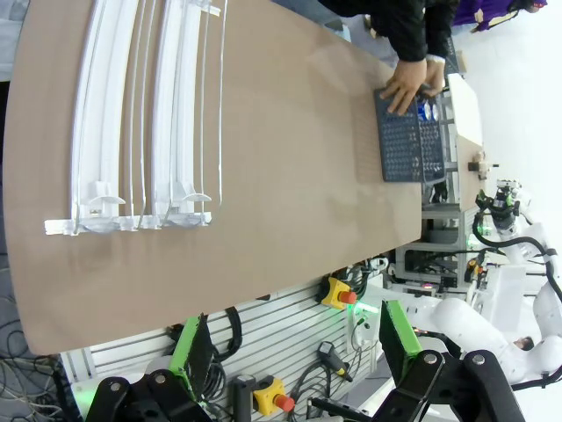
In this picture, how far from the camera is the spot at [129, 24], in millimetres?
Its depth is about 358 mm.
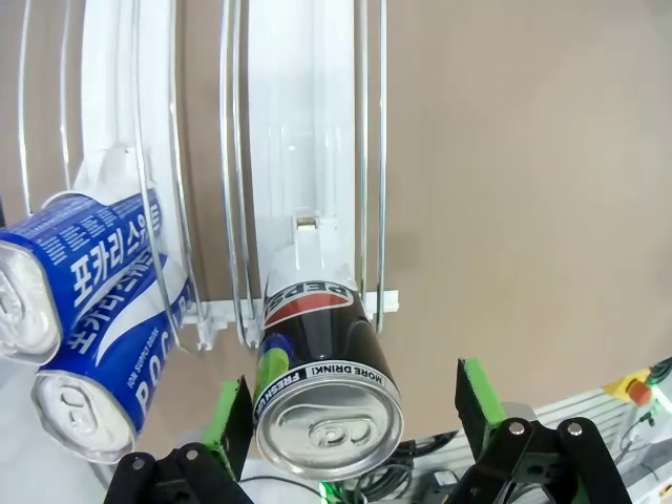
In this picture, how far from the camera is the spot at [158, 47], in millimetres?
Its depth is about 190 mm.
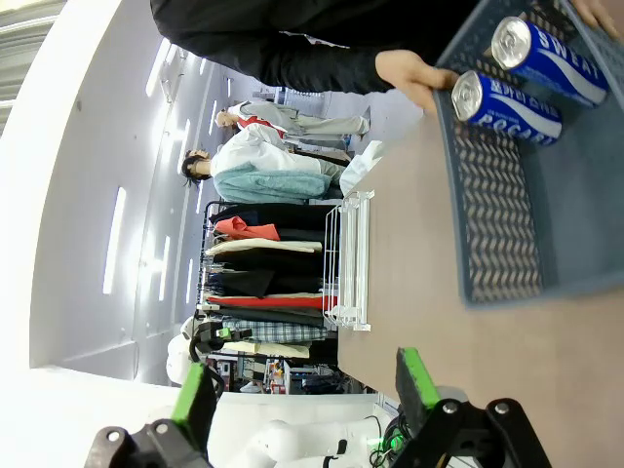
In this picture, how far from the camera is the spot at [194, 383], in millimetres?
Its depth is about 114 mm.
